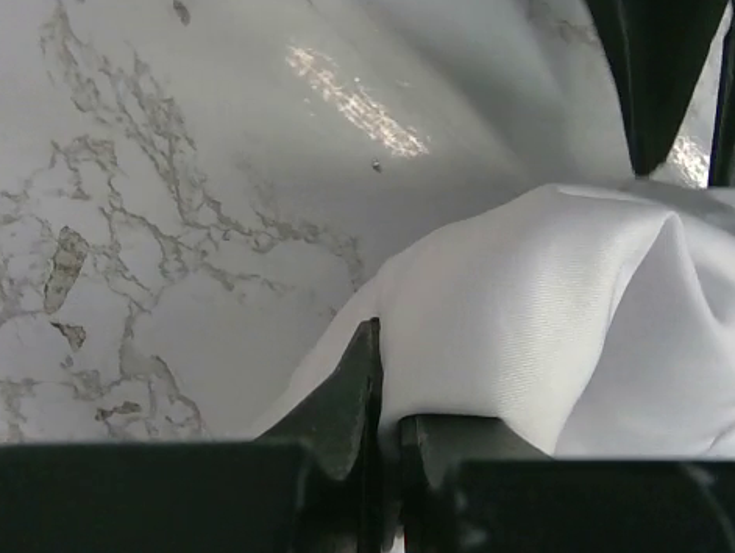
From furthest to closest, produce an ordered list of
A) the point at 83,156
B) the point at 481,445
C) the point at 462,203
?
the point at 462,203 → the point at 83,156 → the point at 481,445

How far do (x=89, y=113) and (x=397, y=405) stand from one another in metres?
0.143

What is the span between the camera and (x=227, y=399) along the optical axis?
0.719 feet

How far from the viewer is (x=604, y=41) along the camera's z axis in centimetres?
17.9

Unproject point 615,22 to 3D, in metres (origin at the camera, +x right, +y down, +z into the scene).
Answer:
(0.071, -0.073, 0.169)

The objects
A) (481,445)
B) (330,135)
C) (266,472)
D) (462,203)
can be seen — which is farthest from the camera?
(462,203)

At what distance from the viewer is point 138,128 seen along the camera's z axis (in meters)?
0.188

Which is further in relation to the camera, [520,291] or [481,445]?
[520,291]

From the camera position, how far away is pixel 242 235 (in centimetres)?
20.7

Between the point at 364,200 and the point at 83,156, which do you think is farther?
the point at 364,200

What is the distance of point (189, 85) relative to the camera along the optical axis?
19.0 centimetres

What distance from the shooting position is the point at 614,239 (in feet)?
0.362

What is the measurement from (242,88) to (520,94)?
10.5cm

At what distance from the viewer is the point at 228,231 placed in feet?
0.673

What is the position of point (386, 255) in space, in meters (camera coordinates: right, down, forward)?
(0.007, -0.008, 0.227)

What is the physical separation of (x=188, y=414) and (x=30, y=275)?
0.068m

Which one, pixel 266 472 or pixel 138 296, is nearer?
pixel 266 472

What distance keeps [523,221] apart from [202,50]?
0.126m

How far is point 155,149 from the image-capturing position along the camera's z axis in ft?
0.627

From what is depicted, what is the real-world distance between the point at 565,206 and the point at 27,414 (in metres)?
0.176

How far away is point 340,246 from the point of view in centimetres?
22.0

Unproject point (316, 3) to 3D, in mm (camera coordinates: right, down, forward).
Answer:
(-17, -89, 197)
